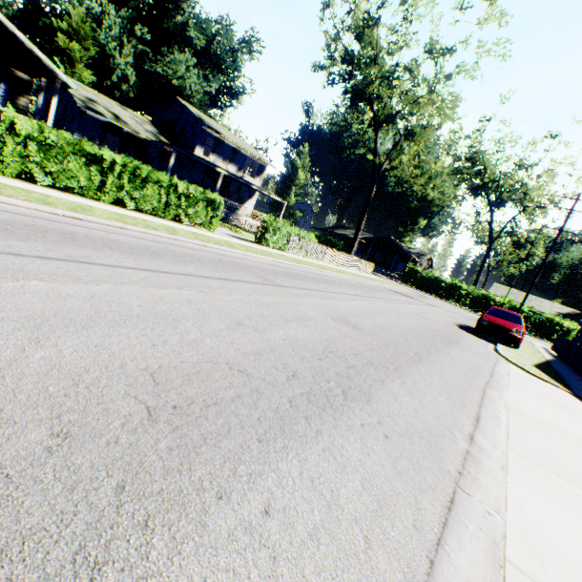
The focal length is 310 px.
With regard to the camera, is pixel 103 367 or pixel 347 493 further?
pixel 103 367

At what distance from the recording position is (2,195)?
6.35 m

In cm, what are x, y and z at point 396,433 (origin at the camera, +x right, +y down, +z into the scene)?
(106, 143, 307)

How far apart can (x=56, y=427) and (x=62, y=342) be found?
3.29 ft

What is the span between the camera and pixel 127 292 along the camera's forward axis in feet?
13.4

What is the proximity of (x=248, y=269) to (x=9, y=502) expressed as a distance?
797 cm

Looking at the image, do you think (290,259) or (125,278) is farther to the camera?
(290,259)

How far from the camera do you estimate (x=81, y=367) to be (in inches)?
92.3

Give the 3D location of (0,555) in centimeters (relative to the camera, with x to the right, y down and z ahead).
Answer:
(-110, 100, 118)

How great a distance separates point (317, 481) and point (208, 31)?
59758 mm

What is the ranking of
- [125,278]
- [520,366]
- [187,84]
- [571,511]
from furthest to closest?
[187,84]
[520,366]
[125,278]
[571,511]

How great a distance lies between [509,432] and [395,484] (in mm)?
2902

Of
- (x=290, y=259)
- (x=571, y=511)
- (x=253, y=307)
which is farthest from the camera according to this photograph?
(x=290, y=259)

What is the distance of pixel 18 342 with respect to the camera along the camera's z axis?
7.75 ft

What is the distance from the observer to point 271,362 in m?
3.63

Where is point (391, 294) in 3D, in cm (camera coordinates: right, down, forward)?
(647, 21, 1956)

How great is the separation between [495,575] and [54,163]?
493 inches

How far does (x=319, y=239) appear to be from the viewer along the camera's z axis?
5414 centimetres

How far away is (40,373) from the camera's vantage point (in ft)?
7.01

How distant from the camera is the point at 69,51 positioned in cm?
3307

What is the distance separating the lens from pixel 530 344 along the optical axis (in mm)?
19968

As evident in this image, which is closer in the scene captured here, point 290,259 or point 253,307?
point 253,307

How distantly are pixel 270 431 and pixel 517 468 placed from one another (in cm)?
285
